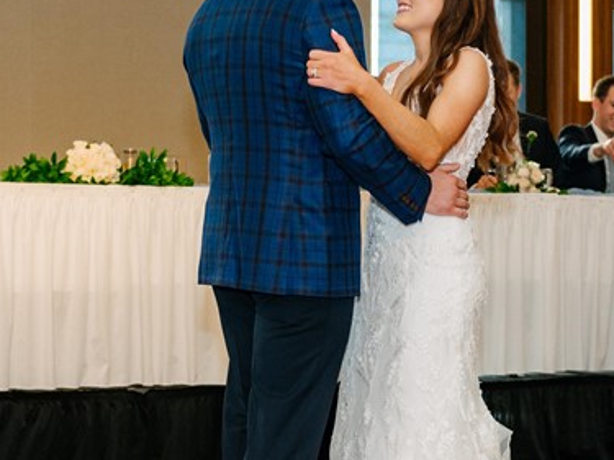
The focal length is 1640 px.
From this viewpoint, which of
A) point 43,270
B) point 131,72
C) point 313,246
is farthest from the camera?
point 131,72

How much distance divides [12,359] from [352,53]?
261cm

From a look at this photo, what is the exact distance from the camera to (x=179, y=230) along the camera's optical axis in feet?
18.9

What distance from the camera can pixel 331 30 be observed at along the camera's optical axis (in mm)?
3344

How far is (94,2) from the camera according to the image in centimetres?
939

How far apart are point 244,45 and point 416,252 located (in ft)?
2.02

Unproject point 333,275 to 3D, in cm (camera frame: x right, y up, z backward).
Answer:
(5, -9, -336)

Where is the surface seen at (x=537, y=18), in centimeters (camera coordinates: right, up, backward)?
(150, 137, -1067)

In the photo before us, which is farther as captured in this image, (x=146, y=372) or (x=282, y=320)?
(x=146, y=372)

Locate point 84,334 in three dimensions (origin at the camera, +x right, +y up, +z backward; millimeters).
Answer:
(-765, -361, -5669)

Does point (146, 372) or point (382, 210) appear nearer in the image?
point (382, 210)

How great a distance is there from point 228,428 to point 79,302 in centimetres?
221

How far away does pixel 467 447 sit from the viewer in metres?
3.54

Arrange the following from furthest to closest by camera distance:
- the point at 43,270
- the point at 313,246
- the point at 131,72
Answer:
the point at 131,72 > the point at 43,270 > the point at 313,246

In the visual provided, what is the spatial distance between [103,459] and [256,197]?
8.40 ft

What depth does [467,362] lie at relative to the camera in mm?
3613

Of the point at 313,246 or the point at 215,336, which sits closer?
the point at 313,246

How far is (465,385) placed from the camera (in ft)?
11.8

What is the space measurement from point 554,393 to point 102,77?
13.0ft

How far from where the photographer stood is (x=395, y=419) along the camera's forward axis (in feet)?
11.7

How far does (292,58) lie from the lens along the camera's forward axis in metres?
3.34

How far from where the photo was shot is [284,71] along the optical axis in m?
3.35

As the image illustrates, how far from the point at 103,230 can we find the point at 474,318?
2306 millimetres
